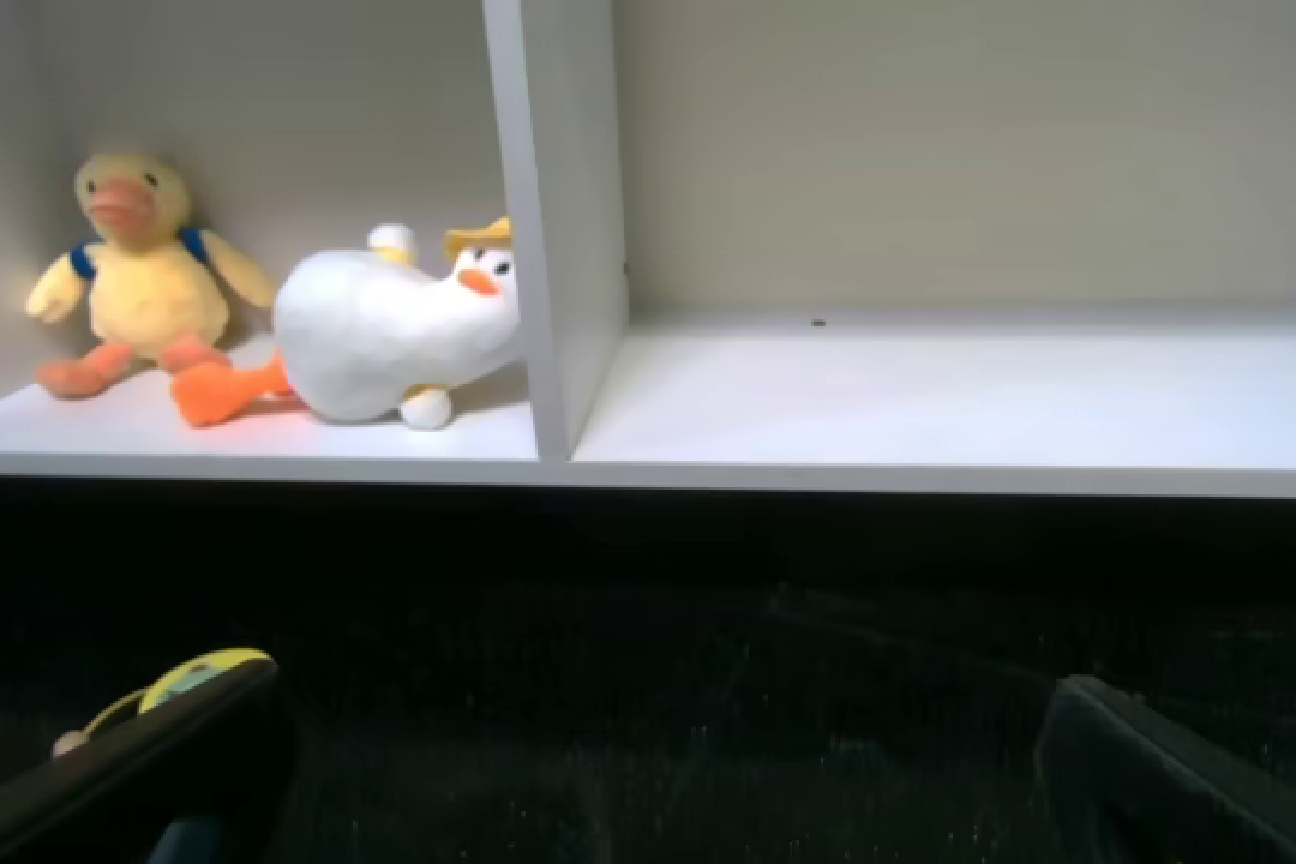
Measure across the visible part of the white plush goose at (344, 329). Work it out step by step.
Real span: about 7.4 cm
Edge pixels: (340, 250), (350, 420)
Apparent span = sqrt((350 - 340)^2 + (420 - 250)^2) = 170 px
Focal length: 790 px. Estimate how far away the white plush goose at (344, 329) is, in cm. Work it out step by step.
Depth = focal length * real span / apparent span = 790 * 7.4 / 170 = 34.4 cm
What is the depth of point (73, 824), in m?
0.063
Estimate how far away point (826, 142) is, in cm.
43.1
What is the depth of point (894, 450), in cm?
32.2
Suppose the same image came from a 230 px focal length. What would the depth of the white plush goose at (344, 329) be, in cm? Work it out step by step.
Depth = focal length * real span / apparent span = 230 * 7.4 / 170 = 10.0 cm
